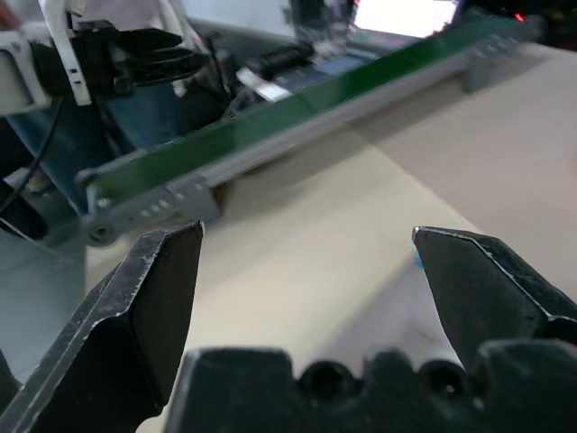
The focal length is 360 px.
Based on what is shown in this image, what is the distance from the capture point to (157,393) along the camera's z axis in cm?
6.8

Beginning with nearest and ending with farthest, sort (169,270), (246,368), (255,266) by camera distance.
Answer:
(246,368), (169,270), (255,266)

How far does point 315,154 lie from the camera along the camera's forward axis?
1.512ft

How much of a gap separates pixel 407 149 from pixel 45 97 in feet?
1.282

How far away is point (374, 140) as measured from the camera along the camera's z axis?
1.545 ft

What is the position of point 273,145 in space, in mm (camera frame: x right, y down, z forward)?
(-13, -88, 447)

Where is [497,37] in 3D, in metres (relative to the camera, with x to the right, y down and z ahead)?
(0.318, -0.266, 0.528)

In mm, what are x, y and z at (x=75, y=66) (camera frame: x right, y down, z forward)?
(-177, -127, 300)

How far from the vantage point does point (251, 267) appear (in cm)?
34.8

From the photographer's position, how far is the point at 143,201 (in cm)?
38.0

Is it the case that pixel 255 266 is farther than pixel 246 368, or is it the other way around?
pixel 255 266

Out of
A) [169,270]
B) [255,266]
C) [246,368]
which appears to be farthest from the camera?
[255,266]

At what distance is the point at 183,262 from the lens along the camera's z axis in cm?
8.7

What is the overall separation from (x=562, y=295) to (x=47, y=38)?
0.374 m

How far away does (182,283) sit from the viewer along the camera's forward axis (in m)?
0.085

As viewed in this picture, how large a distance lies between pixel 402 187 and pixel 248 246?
7.23 inches

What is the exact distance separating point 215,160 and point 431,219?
0.809ft

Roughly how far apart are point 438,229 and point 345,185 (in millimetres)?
323

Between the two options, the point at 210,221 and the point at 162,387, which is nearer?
the point at 162,387

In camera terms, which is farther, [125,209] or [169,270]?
[125,209]

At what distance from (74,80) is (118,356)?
0.319 m

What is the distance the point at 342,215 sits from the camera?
383 millimetres

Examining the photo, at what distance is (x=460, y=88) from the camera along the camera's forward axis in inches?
21.14
